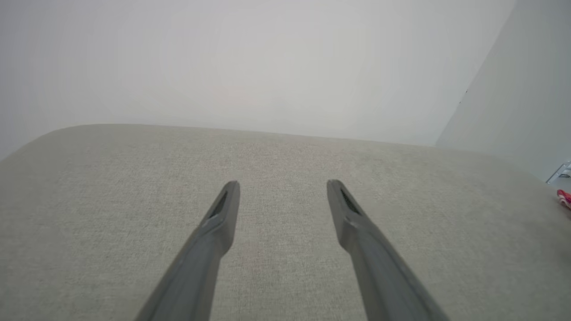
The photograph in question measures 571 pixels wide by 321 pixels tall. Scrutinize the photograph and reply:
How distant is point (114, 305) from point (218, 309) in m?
0.078

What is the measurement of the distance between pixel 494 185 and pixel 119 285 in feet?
1.867

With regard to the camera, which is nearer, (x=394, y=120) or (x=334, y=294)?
(x=334, y=294)

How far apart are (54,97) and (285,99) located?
0.562 meters

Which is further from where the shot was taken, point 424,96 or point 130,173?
point 424,96

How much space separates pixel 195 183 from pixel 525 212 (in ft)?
1.670

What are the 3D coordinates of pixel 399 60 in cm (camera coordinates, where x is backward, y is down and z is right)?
(-58.6, -24.3, 30.6)

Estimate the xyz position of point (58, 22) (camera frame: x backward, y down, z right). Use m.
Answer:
(-0.426, -0.265, -0.465)

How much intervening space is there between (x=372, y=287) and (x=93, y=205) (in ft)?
0.944

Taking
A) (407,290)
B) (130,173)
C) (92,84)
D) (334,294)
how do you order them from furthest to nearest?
(92,84), (130,173), (334,294), (407,290)

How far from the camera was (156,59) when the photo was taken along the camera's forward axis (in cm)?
50.0

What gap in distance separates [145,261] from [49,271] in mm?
76

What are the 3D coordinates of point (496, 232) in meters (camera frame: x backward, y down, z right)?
(-0.282, 0.110, 0.284)

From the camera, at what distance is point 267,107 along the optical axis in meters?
0.604

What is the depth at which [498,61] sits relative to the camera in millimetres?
628

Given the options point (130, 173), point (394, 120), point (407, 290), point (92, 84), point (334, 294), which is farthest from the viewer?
point (394, 120)

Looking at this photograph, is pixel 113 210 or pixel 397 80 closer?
pixel 113 210

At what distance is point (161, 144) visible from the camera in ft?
1.156

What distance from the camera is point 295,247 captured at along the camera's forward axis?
22.0 centimetres

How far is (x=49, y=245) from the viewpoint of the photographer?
0.617 ft

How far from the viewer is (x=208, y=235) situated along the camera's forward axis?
0.076 m

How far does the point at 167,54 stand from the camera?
49.7cm

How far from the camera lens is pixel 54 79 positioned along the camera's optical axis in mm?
484
